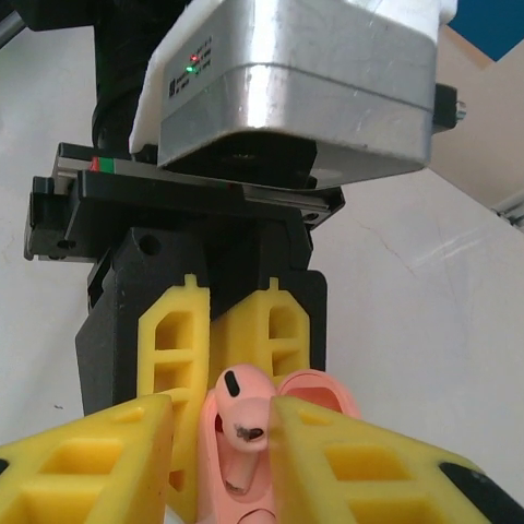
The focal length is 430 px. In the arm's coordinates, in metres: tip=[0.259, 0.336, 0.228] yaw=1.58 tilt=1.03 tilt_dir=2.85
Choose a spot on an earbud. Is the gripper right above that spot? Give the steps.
Earbud: at (239, 420)
Where the gripper would land: (195, 422)
Error right in the picture ≈ 0.005 m
Error up in the picture ≈ -0.001 m
Picture right, in the arm's axes = (cos(yaw), sin(yaw)) = (cos(1.58), sin(1.58)) = (-0.009, 1.000)
Picture up, in the arm's axes = (-sin(yaw), cos(yaw)) = (-1.000, -0.009)
Move = error right × picture right + error up × picture up = 0.005 × (-0.009, 1.000) + (-0.001) × (-1.000, -0.009) = (0.001, 0.005) m
New position = tip + move = (0.259, 0.336) + (0.001, 0.005) = (0.260, 0.341) m
Distance to move = √(0.001² + 0.005²) = 0.005 m
Lined up (within 0.02 m)? 0.005 < 0.02, so yes
